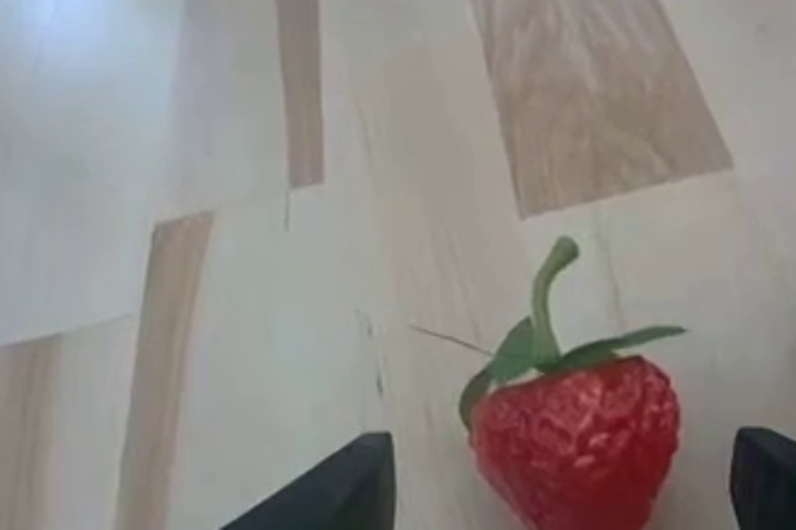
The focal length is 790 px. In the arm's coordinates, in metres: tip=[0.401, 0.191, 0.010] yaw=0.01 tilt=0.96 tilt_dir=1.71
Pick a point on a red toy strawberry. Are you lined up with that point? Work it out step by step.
Red toy strawberry: pixel (572, 429)
Spot straight below the gripper: (571, 470)
Error right in the picture ≈ 0.001 m
Error up in the picture ≈ 0.005 m
Picture right, in the arm's axes = (cos(yaw), sin(yaw)) = (cos(0.01), sin(0.01)) = (1.000, 0.010)
Picture up, in the arm's axes = (-sin(yaw), cos(yaw)) = (-0.010, 1.000)
Move = error right * picture right + error up * picture up = 0.001 * (1.000, 0.010) + 0.005 * (-0.010, 1.000) = (0.001, 0.005) m
Target = tip + move = (0.401, 0.191) + (0.001, 0.005) = (0.402, 0.196) m
Distance to move = sqrt(0.001^2 + 0.005^2) = 0.005 m
Lined up (within 0.02 m)? 0.005 < 0.02, so yes
